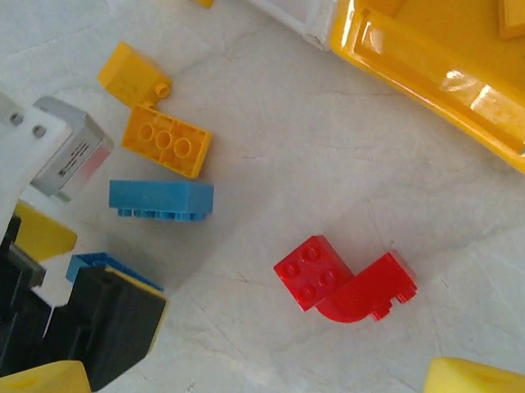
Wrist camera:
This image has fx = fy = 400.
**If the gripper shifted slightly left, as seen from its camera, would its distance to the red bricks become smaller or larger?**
larger

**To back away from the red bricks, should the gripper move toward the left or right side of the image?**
left

